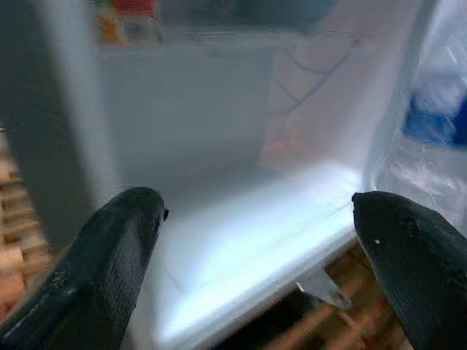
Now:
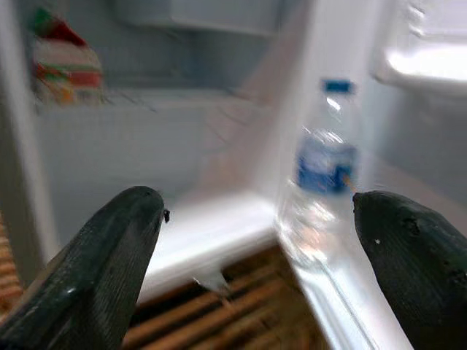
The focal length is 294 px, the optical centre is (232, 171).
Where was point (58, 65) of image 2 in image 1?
out of view
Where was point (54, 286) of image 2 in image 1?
on the gripper
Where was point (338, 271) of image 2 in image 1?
out of view
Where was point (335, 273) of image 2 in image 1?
out of view
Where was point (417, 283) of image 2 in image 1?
on the gripper
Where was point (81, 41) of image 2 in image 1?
out of view
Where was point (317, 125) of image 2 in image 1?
out of view
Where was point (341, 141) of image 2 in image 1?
out of view
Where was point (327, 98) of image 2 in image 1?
out of view
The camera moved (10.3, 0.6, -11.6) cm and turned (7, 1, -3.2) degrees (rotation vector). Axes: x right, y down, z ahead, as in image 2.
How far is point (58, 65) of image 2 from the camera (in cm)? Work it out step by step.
In image 1: out of view, so can't triangulate
Depth by eye ≈ 35.7 cm
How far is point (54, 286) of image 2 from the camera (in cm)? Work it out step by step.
In image 1: it moves with the camera, so can't triangulate
Depth by eye ≈ 5.6 cm
